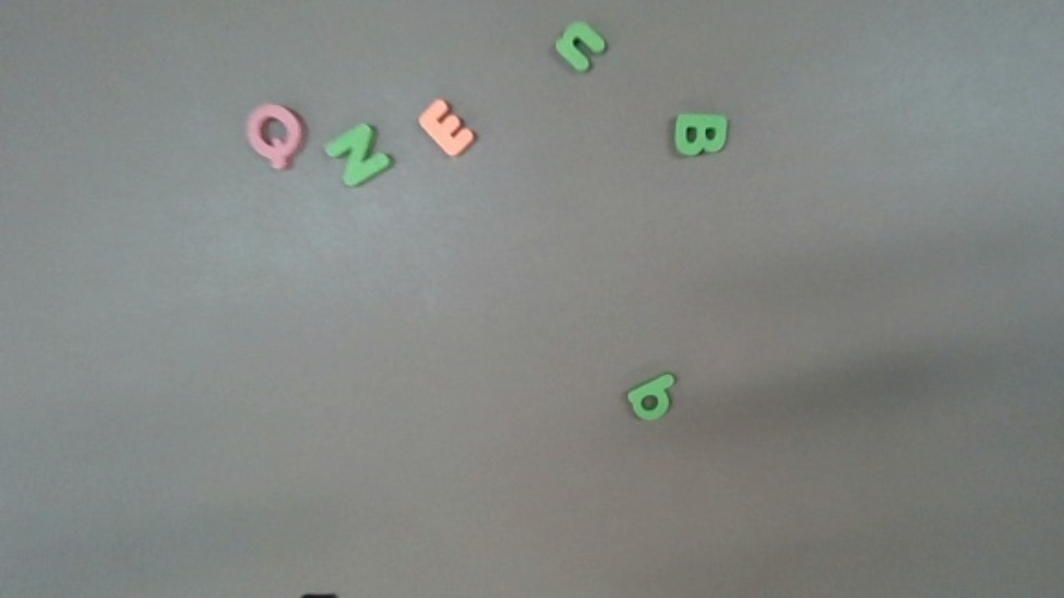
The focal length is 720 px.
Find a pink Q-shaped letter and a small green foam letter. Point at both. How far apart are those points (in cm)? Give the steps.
Pink Q-shaped letter: at (281, 150), depth ~ 46.1 cm
Small green foam letter: at (699, 131), depth ~ 45.5 cm
Difference in the image plane ~ 26.9 cm
Depth difference = 46.1 - 45.5 = 0.6 cm
Total distance = sqrt(difference in the image plane**2 + depth difference**2) = sqrt(26.9**2 + 0.6**2) = 26.9 cm
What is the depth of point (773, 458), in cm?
50.1
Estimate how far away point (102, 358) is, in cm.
49.0
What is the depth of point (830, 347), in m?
0.488
